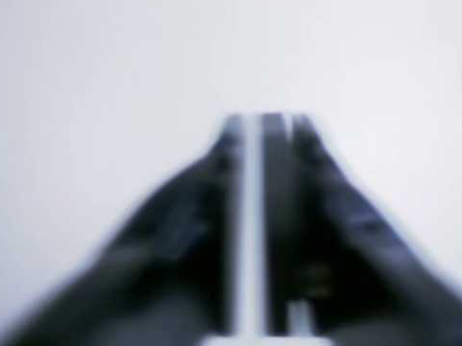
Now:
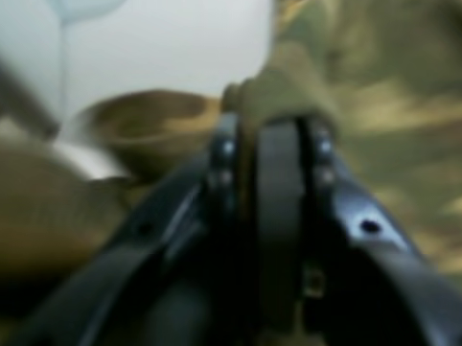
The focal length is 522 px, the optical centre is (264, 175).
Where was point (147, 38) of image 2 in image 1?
out of view
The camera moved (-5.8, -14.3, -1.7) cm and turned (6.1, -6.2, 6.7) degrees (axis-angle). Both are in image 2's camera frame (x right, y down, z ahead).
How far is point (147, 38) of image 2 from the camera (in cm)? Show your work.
Same point in image 1: out of view, so can't triangulate
Depth by eye ~ 38.8 cm
